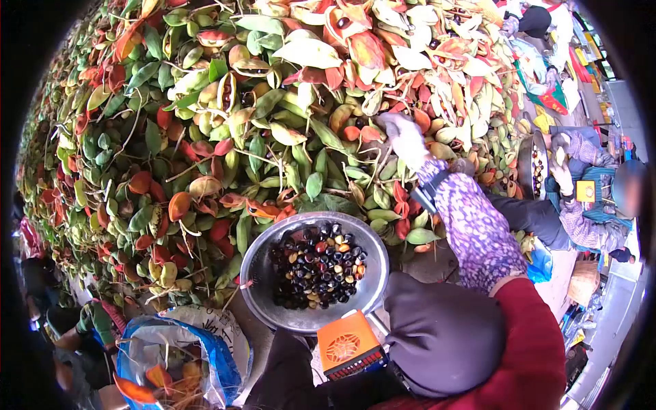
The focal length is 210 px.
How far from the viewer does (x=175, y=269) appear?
38.0 cm

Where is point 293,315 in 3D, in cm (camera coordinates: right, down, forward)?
(-11.2, 27.6, 52.6)

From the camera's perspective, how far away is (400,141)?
15.67 inches

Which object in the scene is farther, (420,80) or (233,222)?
(233,222)

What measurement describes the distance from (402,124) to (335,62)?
187mm

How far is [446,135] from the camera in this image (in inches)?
18.71

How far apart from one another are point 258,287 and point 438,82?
664mm

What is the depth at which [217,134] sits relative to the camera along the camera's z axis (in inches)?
14.28

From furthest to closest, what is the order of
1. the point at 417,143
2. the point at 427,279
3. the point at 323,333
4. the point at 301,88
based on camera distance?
the point at 427,279
the point at 417,143
the point at 301,88
the point at 323,333

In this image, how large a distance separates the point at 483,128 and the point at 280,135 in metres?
0.538

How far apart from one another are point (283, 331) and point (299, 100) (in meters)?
0.539

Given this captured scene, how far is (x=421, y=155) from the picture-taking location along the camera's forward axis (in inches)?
15.34

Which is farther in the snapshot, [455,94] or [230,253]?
[230,253]

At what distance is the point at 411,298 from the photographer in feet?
0.891

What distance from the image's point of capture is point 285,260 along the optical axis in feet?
1.694

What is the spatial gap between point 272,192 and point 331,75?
308 mm

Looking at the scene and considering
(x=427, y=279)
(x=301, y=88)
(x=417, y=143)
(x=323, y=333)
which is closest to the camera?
(x=323, y=333)

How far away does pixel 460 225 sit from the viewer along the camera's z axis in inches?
12.35

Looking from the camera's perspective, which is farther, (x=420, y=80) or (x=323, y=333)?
(x=420, y=80)

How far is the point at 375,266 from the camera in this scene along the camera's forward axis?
51.3 centimetres

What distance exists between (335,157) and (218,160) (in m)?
0.291

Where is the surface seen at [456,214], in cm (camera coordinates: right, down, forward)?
(21.9, -0.2, 33.0)

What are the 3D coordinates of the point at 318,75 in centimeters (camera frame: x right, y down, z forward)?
(-2.7, -24.1, 30.5)
